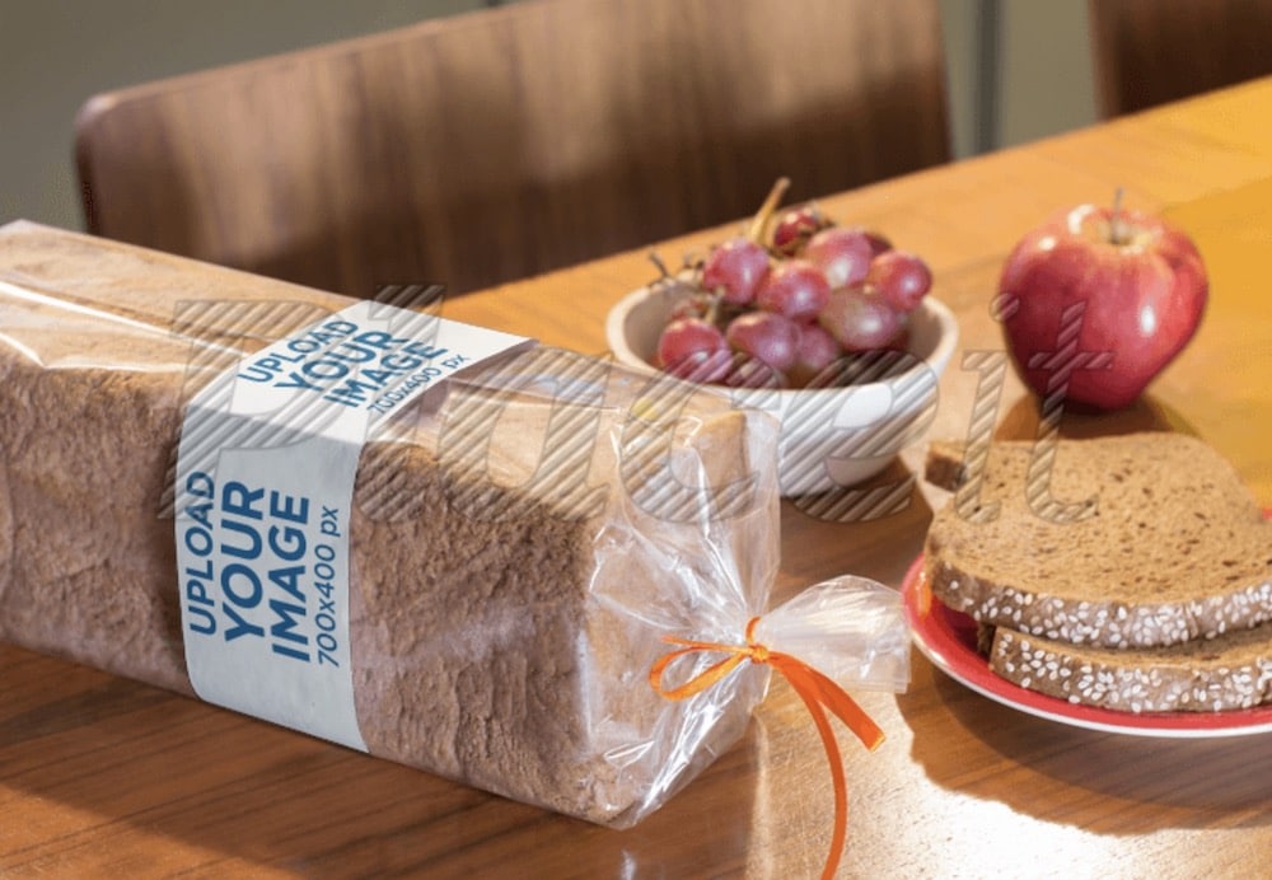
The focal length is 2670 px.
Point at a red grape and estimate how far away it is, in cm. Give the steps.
Location: (860, 319)
Edge pixels: (822, 309), (899, 331)
Apparent size = √((899 − 822)² + (331 − 309)²) = 80 px
Real size ≈ 2.7 cm
Depth = focal length × real size / apparent size = 2670 × 2.7 / 80 = 90.1 cm
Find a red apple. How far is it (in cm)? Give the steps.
Location: (1100, 304)
Edge pixels: (1016, 365), (1189, 240)
Apparent size = √((1189 − 1016)² + (365 − 240)²) = 213 px
Real size ≈ 7.5 cm
Depth = focal length × real size / apparent size = 2670 × 7.5 / 213 = 94.0 cm
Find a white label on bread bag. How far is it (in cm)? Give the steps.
Location: (293, 504)
Edge pixels: (228, 706), (361, 302)
Apparent size = √((361 − 228)² + (706 − 302)²) = 425 px
Real size ≈ 12.1 cm
Depth = focal length × real size / apparent size = 2670 × 12.1 / 425 = 76.0 cm
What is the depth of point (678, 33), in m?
1.20
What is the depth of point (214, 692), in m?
0.79
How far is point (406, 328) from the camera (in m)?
0.79
